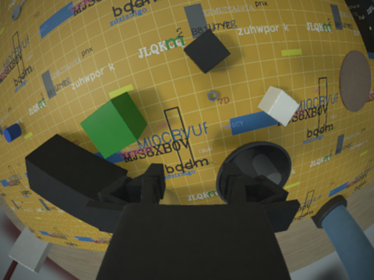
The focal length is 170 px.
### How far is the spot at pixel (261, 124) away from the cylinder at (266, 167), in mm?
49 millimetres

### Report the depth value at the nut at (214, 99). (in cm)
16.0 centimetres

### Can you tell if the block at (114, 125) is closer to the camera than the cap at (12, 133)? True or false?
True

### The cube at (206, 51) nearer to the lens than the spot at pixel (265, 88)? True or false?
True

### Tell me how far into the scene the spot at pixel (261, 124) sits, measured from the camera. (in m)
0.176 metres

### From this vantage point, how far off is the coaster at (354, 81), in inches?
5.5 inches

